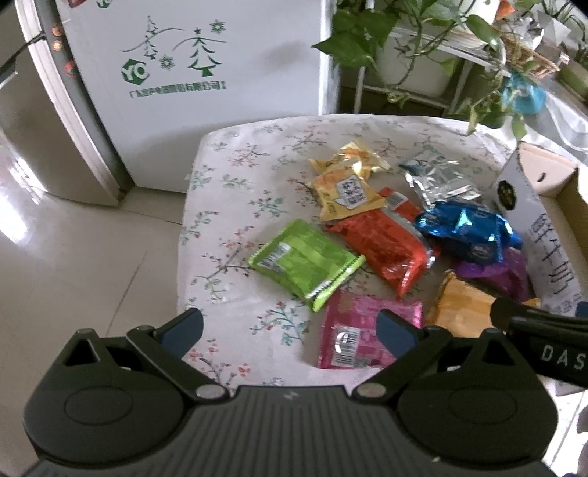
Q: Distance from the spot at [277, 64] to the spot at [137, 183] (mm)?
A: Around 538 mm.
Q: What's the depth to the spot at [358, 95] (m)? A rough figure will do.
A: The camera is 0.57 m from the spot at [358, 95].
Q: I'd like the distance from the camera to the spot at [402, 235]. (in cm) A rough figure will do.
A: Roughly 23 cm from the viewpoint.
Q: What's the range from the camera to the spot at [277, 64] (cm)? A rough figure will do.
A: Somewhere near 33 cm.
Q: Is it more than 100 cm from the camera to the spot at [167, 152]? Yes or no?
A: No.
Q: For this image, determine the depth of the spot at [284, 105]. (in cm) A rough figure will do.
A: It's about 39 cm away.
